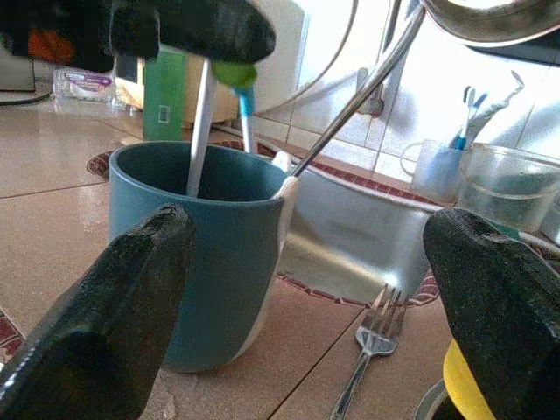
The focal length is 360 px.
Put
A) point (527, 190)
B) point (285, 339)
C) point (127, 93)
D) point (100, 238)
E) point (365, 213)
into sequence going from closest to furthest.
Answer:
point (285, 339) < point (100, 238) < point (527, 190) < point (365, 213) < point (127, 93)

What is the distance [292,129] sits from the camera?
707mm

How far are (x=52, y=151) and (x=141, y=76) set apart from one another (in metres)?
0.287

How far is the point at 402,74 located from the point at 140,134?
1.449ft

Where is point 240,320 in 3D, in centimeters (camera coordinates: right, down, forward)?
(-1.8, 5.0, 15.6)

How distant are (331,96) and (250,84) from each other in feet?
1.680

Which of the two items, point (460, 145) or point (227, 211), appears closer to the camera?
point (227, 211)

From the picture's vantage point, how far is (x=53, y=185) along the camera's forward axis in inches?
13.69

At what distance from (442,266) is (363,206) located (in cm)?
47.3

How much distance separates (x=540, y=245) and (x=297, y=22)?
53.7cm

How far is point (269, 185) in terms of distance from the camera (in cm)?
19.6

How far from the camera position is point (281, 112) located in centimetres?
71.4

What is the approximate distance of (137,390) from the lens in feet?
0.215

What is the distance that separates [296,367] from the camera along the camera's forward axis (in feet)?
0.617

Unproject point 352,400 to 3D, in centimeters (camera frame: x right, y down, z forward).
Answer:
(3.5, 9.6, 17.4)

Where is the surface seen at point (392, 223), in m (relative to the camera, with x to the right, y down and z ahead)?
(0.168, 0.025, 0.533)

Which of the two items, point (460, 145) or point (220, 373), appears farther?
point (460, 145)

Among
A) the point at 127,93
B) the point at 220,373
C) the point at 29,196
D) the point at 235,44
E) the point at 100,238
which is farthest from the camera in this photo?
the point at 127,93

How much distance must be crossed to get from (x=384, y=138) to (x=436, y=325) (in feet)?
1.399

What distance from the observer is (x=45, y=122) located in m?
0.553

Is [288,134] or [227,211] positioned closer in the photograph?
[227,211]

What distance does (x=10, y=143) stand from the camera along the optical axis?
1.436ft

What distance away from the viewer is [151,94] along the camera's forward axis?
530mm
